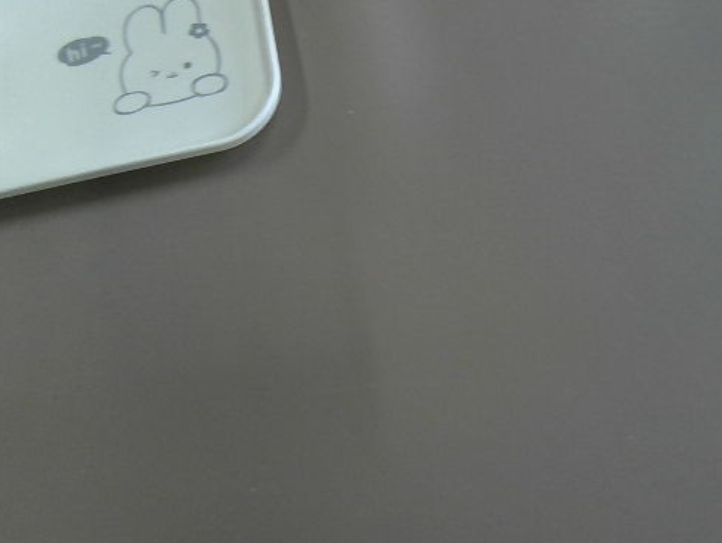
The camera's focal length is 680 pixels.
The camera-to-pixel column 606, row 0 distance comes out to 32.5 cm.
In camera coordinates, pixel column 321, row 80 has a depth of 34.0 cm.
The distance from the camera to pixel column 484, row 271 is 30.1 cm.
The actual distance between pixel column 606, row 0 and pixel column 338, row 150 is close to 15.0 cm.
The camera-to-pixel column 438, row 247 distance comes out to 30.8 cm.
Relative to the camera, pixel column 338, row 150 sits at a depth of 32.9 cm.
